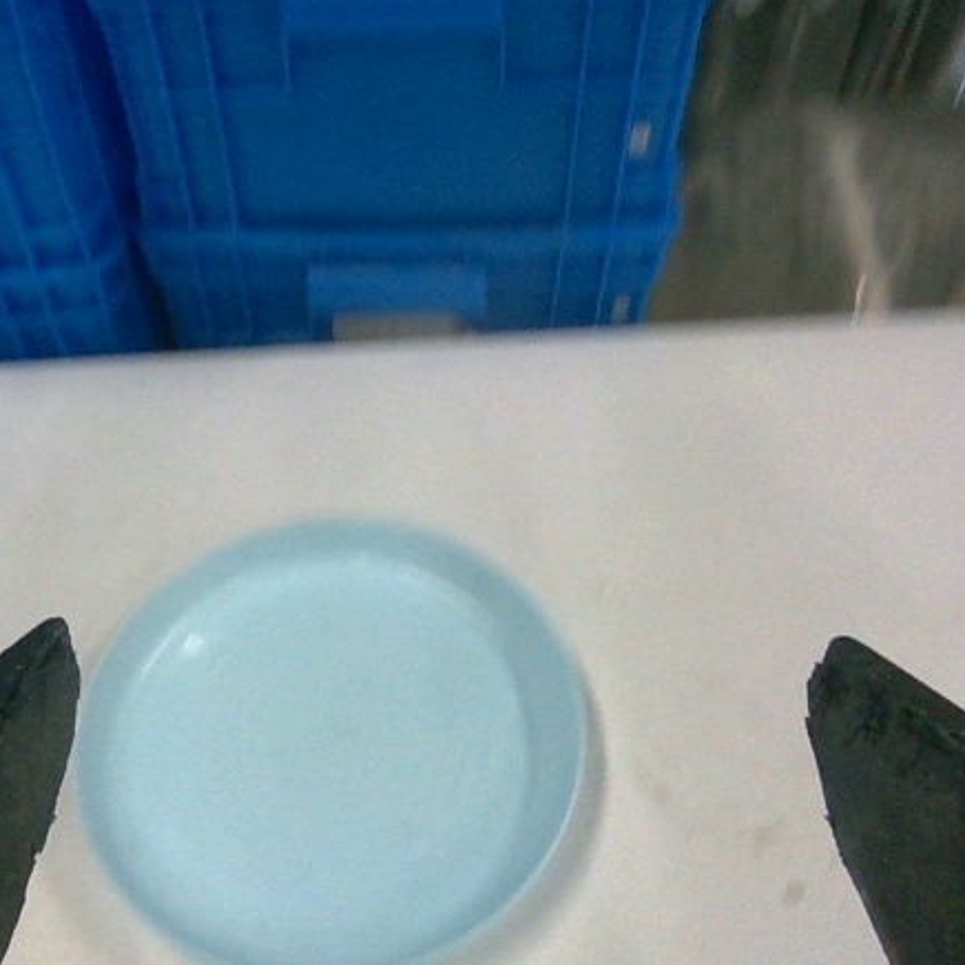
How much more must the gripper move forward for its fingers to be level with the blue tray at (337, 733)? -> 162 mm.
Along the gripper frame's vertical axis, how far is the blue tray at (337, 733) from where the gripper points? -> 192 mm down.
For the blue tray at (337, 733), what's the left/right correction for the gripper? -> 21 mm left.
